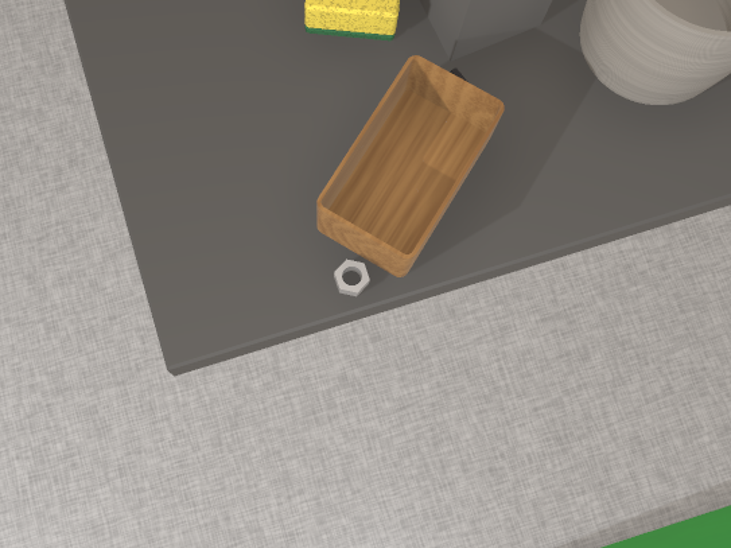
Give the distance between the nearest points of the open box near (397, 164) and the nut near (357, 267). Approx. 0.6 centimetres
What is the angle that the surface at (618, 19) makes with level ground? Approx. 87°
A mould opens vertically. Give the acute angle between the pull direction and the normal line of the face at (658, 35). Approx. 88°
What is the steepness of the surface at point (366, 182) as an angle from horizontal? Approx. 0°
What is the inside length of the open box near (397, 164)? Approx. 11.0 centimetres
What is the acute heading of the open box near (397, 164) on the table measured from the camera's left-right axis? Approx. 59°
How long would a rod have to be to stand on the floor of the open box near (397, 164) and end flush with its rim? Approx. 3.9 centimetres
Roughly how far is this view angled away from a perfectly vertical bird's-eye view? Approx. 16°
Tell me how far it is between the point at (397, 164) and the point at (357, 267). Approx. 7.5 centimetres
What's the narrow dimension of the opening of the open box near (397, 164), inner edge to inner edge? Approx. 6.1 centimetres
